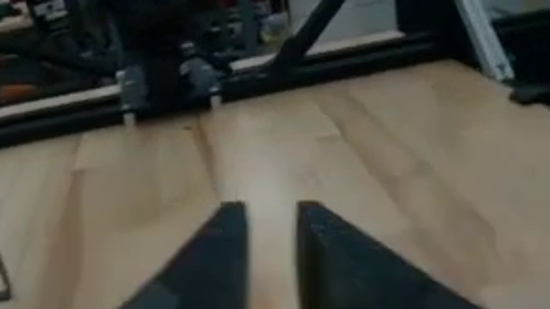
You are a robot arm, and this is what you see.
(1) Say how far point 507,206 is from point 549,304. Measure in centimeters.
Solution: They're about 11.0 centimetres apart.
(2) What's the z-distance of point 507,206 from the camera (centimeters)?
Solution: Maybe 46.0 centimetres.
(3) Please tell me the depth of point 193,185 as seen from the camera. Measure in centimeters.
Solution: Point 193,185 sits about 56.4 centimetres away.
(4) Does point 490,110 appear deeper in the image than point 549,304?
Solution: Yes
